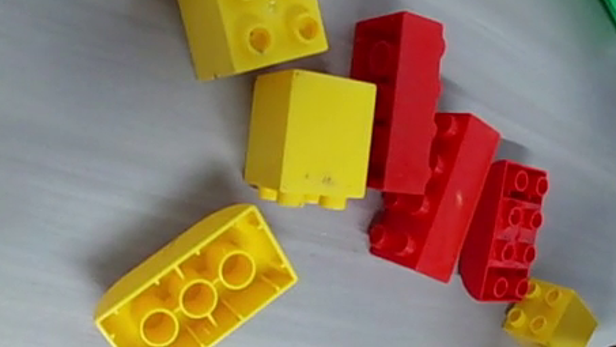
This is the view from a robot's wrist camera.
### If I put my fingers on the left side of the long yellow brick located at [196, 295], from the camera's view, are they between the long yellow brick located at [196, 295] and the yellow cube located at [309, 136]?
no

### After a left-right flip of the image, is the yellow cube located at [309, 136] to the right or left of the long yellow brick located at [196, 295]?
left

